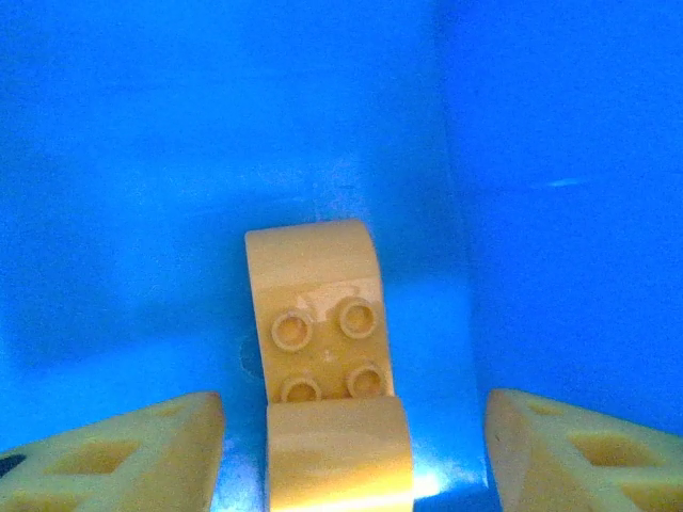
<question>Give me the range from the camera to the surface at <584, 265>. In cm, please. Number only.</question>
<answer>8.3</answer>
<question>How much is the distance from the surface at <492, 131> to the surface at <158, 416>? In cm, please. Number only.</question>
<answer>9.8</answer>
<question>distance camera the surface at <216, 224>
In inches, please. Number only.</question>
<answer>4.4</answer>
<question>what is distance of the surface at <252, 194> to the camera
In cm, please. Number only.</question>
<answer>11.2</answer>
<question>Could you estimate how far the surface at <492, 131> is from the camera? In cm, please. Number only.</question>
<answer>10.4</answer>
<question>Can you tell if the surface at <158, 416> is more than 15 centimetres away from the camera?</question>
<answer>No.</answer>
